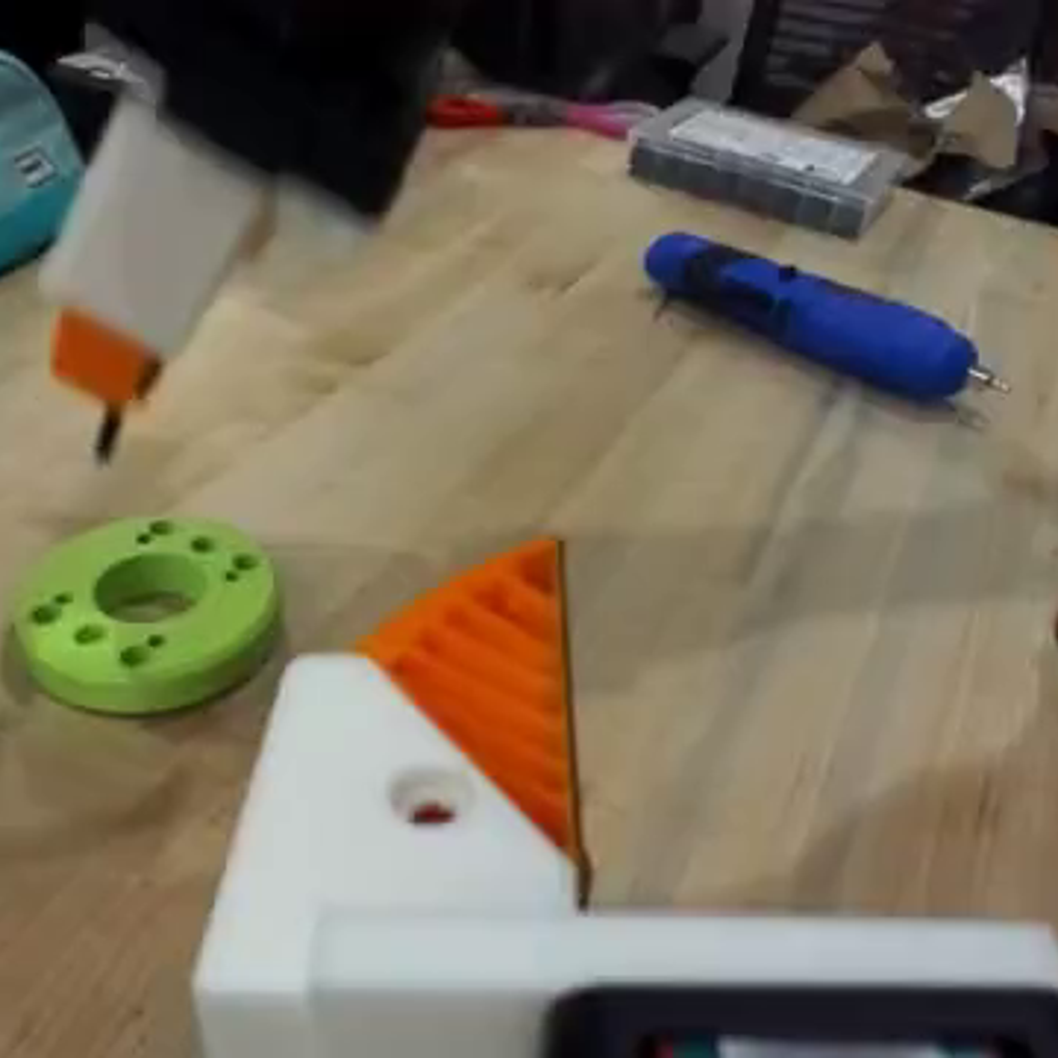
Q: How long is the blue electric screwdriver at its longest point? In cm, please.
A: 22.6
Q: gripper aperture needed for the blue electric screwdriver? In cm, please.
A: 4.2
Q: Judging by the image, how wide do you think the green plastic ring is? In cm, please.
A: 8.5
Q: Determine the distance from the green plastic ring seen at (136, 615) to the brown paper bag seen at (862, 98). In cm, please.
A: 139.9
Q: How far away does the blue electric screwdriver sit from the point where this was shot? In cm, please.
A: 58.1
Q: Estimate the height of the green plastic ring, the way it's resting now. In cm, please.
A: 2.2
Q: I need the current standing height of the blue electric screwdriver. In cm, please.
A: 4.0
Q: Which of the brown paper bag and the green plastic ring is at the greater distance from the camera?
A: brown paper bag
